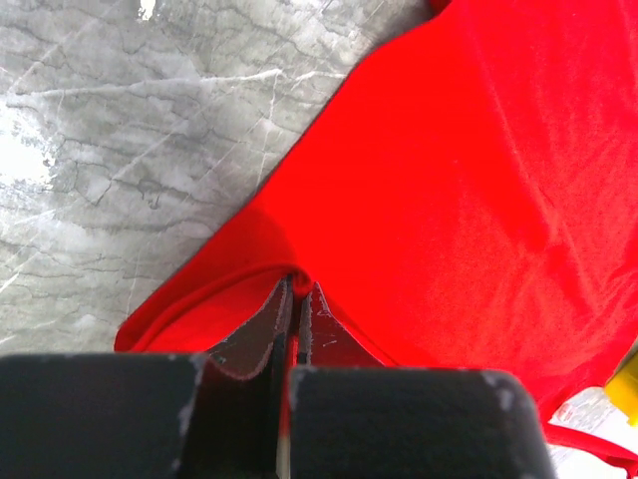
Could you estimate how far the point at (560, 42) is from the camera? 211 millimetres
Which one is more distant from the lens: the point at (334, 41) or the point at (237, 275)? The point at (237, 275)
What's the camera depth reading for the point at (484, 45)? 189 millimetres
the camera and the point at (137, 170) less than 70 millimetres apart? No
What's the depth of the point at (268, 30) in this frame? 144 millimetres
